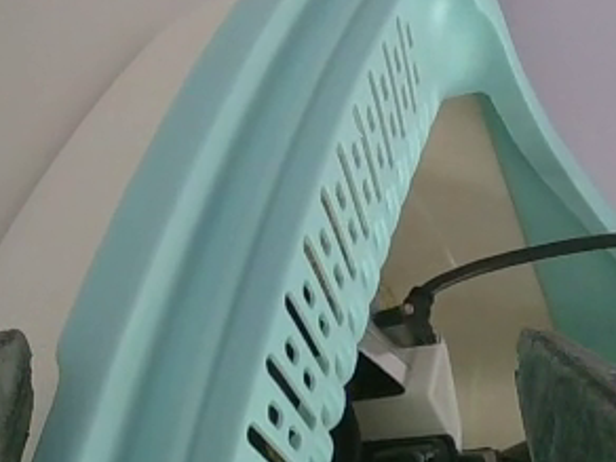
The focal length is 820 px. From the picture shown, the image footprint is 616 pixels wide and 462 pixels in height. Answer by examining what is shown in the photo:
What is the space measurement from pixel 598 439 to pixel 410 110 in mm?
150

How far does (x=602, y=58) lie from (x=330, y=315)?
572mm

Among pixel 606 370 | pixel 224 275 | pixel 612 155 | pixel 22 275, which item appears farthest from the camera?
pixel 612 155

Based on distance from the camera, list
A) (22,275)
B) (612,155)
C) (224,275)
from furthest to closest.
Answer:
(612,155) → (22,275) → (224,275)

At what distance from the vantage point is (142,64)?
28.5cm

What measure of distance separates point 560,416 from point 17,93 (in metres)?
0.186

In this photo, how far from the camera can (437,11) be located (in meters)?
0.257

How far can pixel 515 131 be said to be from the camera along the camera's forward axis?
0.322m

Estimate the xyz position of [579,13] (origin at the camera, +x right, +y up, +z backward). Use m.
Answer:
(0.220, 0.176, -0.675)

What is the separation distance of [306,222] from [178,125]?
0.036 m

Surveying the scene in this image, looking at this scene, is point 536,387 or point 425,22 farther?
point 425,22

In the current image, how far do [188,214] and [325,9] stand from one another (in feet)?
0.262

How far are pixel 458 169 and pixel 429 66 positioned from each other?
0.112 metres

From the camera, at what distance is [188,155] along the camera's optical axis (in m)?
0.174

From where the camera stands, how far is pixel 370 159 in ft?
0.707

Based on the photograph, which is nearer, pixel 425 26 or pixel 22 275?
pixel 22 275

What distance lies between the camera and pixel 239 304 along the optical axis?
0.163m

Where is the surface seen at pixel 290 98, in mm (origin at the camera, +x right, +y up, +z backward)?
(-4, 31, -194)

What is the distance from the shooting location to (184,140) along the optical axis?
17.7cm

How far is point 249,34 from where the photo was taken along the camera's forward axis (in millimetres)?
200

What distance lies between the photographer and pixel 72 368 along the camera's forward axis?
14.5 centimetres

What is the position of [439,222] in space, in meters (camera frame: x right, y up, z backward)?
(0.065, 0.004, -0.410)

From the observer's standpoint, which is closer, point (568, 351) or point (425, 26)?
point (568, 351)
